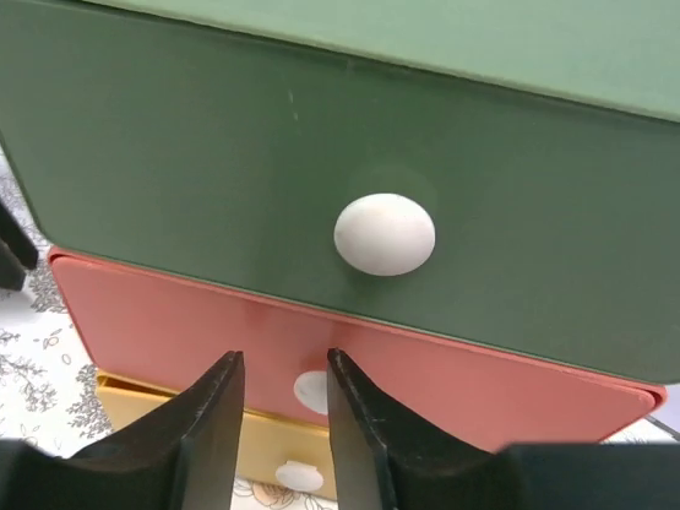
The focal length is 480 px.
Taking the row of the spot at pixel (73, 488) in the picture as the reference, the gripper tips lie above it.
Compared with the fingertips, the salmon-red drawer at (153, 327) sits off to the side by 44 mm left.
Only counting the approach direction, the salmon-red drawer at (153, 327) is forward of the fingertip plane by 15 mm.
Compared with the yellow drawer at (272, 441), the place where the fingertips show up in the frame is higher.
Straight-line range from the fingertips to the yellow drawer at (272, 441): 69 mm.
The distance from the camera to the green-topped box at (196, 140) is 103 mm.
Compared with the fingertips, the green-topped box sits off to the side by 18 mm left.
